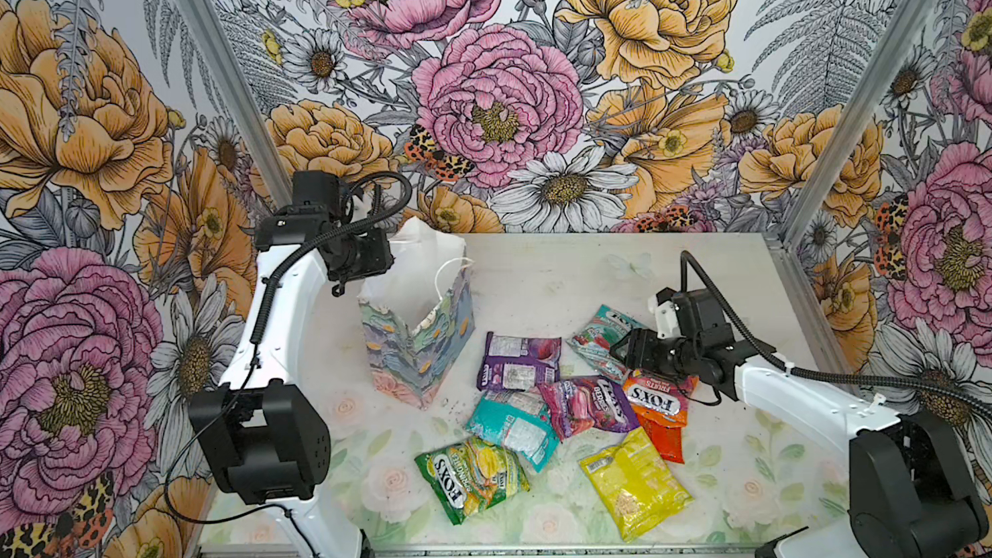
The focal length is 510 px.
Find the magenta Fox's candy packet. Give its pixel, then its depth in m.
(570, 405), 0.918 m
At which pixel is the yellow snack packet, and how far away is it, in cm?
(640, 487), 83.0 cm
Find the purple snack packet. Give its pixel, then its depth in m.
(511, 362), 0.982 m
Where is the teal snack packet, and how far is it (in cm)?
(518, 419), 89.5 cm
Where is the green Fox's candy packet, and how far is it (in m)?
(476, 475), 0.842 m
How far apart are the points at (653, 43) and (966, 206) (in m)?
0.564
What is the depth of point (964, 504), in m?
0.457
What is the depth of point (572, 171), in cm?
113.2
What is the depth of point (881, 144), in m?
0.967
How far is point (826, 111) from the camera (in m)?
1.027
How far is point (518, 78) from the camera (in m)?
0.970
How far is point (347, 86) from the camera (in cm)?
97.9
